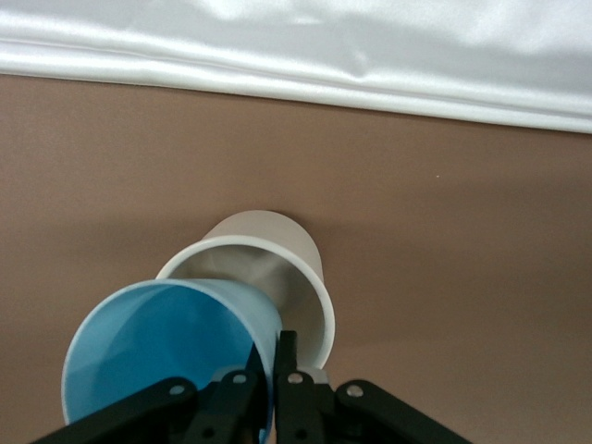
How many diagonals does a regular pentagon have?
A regular pentagon has five diagonals.
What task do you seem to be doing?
Gripping and moving or stacking cups
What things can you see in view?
Blue cup, off-white cup, black gripper, brown surface, shiny white fabric
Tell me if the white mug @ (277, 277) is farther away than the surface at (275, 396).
yes
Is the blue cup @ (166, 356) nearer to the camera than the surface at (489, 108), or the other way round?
the blue cup @ (166, 356)
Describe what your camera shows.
A black gripper holds the rim of a blue cup beside an off-white cup on a brown surface, with shiny white fabric along the top.
